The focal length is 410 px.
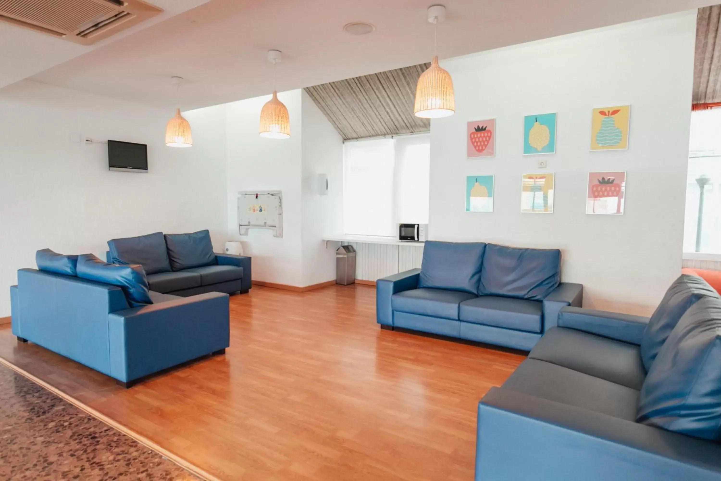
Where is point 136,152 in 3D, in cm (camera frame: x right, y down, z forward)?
(-300, -118, 548)

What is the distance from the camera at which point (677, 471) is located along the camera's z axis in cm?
124

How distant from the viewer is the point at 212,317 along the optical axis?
345 centimetres

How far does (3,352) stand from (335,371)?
116 inches

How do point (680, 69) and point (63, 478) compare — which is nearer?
point (63, 478)

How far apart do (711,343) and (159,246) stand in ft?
18.3

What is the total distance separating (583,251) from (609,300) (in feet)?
1.72

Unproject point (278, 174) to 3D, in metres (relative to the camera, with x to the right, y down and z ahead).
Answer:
(-1.27, -1.02, 6.34)

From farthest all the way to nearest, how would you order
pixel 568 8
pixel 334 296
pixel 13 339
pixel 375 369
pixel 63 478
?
pixel 334 296 > pixel 13 339 > pixel 375 369 > pixel 568 8 > pixel 63 478

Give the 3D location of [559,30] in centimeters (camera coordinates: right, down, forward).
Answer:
(149, -157, 306)

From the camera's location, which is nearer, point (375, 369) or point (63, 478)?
point (63, 478)

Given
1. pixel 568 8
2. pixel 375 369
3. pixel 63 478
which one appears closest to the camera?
pixel 63 478

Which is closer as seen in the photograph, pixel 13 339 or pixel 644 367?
pixel 644 367

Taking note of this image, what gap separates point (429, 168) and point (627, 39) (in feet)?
8.68

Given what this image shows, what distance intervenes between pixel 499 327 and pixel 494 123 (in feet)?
7.30

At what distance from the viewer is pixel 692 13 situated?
345cm

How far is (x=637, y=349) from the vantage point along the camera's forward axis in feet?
8.40

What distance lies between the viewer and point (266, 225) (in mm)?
6520

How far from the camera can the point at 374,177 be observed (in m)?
6.57

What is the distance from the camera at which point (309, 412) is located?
8.51 feet

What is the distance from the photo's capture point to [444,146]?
15.8 ft

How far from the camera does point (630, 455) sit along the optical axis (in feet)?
4.29

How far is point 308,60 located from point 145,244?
3.24 metres
